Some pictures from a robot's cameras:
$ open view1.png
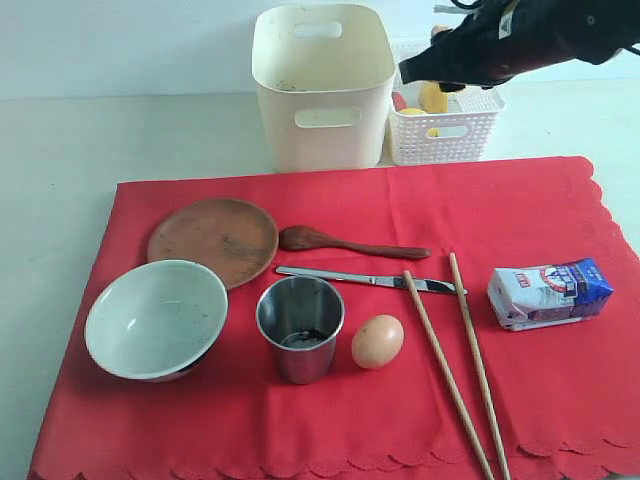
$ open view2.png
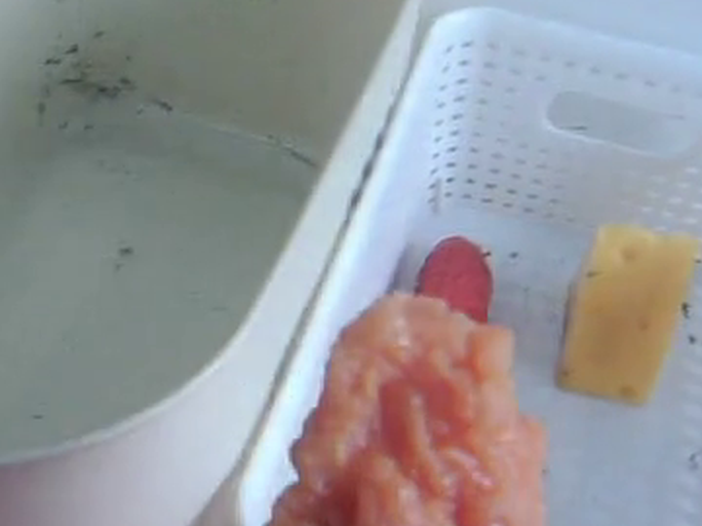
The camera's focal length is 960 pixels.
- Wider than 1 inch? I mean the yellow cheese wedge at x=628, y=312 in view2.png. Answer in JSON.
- {"estimate": true}
